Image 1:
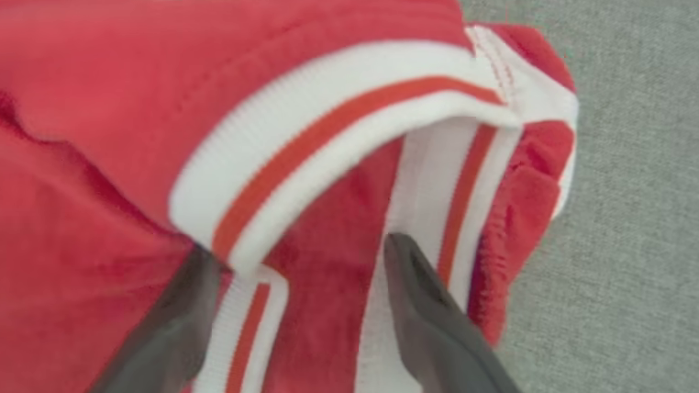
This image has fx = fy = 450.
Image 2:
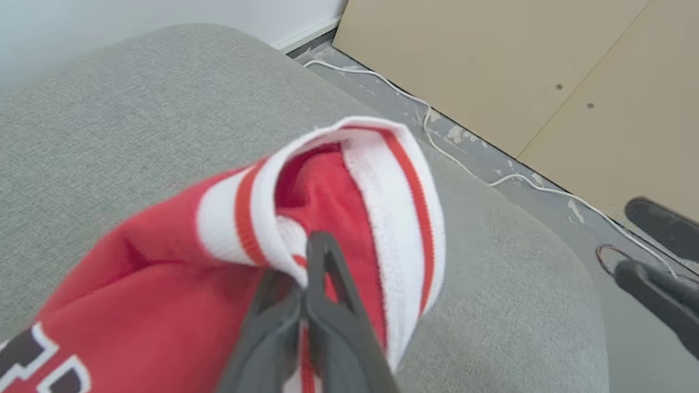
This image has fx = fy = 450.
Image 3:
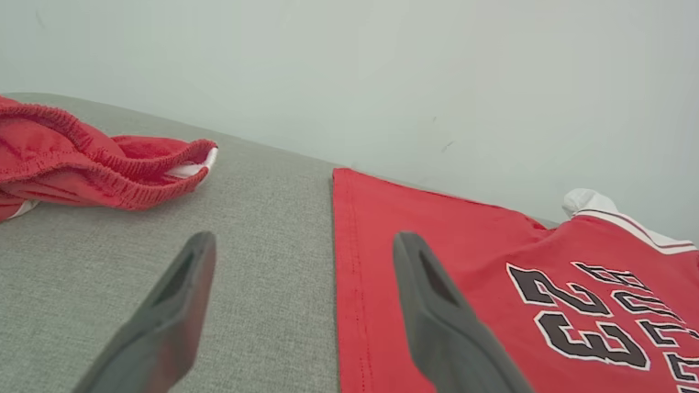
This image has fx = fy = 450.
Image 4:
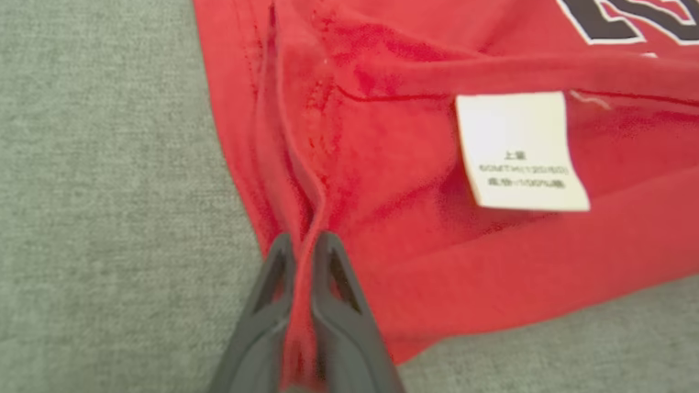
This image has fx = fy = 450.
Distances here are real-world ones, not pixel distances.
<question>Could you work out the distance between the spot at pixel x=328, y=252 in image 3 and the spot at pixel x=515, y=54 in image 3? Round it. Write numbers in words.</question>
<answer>forty-three centimetres</answer>
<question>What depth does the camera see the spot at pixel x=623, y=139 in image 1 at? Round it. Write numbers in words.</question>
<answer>fourteen centimetres</answer>
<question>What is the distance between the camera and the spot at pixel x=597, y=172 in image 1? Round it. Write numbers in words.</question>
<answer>fourteen centimetres</answer>
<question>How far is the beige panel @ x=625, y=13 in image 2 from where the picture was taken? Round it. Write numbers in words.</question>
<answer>seventy-seven centimetres</answer>
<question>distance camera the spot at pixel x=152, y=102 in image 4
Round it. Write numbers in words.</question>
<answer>eleven centimetres</answer>
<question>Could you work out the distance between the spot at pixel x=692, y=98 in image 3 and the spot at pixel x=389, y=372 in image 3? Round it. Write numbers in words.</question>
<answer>sixty-four centimetres</answer>
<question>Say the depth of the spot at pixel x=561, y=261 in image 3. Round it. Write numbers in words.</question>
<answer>thirty-nine centimetres</answer>
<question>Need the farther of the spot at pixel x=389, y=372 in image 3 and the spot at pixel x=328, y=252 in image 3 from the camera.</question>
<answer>the spot at pixel x=328, y=252 in image 3</answer>
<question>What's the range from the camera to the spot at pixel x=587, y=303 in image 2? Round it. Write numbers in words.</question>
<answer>forty centimetres</answer>
